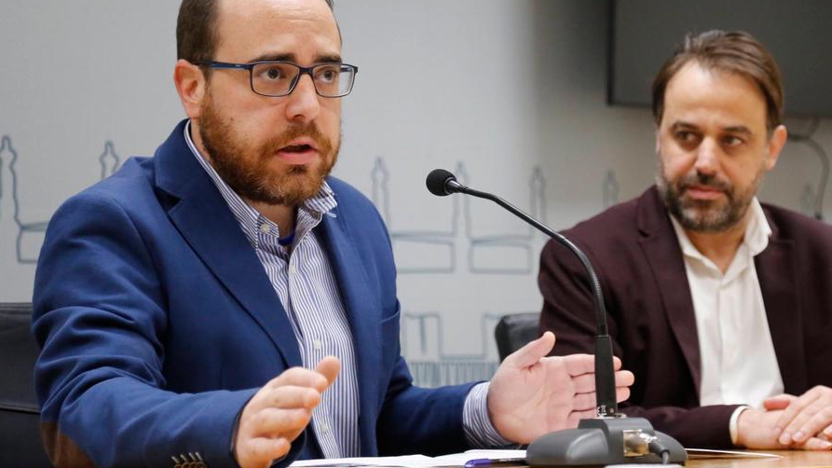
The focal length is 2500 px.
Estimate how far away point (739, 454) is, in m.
2.090
